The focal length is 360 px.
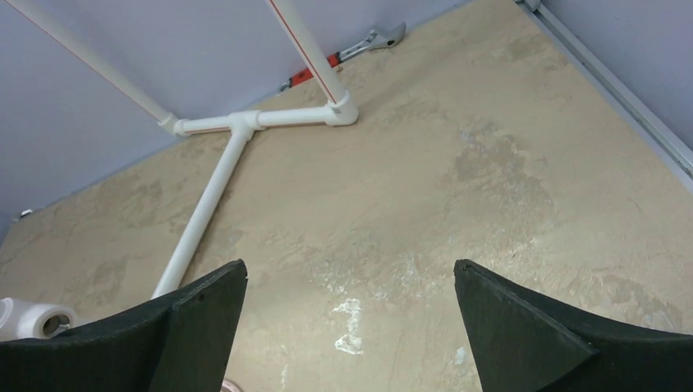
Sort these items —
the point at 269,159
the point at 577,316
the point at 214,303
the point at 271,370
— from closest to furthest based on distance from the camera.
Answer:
the point at 577,316 < the point at 214,303 < the point at 271,370 < the point at 269,159

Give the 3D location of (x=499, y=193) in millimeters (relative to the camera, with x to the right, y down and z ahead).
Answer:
(169, -2, 390)

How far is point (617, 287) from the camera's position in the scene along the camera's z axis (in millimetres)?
304

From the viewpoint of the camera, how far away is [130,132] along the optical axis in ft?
2.335

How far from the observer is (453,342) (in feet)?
1.098

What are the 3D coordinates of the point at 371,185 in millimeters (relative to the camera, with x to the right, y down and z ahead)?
(33, -13, 465)

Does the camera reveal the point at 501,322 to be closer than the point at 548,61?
Yes

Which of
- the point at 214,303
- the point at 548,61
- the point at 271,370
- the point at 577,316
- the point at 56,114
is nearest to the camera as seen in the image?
the point at 577,316

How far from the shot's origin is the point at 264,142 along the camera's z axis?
596 mm

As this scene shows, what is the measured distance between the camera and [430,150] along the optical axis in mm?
456

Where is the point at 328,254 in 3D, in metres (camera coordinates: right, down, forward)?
(-0.021, 0.071, 0.439)

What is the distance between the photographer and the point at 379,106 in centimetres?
53.3

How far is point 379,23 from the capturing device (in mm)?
616

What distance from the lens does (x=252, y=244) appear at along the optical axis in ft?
1.626

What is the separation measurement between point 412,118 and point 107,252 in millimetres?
552

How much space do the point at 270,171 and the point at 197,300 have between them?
0.464 meters

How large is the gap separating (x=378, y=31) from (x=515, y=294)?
599 millimetres

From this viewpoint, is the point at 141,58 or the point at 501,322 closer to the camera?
the point at 501,322

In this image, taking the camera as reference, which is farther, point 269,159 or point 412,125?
point 269,159

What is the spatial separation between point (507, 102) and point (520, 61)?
7.2cm

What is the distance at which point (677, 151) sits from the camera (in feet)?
1.146

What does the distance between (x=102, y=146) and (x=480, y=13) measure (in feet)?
2.436

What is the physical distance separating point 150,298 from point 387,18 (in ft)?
1.905
